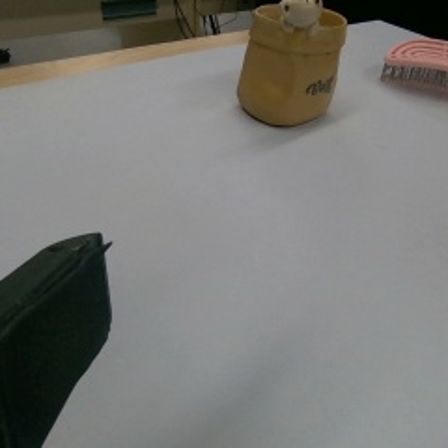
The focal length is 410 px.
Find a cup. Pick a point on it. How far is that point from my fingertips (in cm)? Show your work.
Where the fingertips would meet: pixel (288, 250), depth ≈ 11.4 cm
Cup: pixel (292, 68), depth ≈ 30.2 cm
Forward = object depth - fingertip depth = 30.2 - 11.4 = 18.8 cm
Right of the fingertips ≈ 1.9 cm
Down from the fingertips ≈ -12.4 cm
Straight-line distance = √(forward² + right² + down²) = √(18.8² + 1.9² + (-12.4)²) = 22.6 cm
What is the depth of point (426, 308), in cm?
20.4
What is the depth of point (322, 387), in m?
0.17
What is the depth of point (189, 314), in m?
0.19
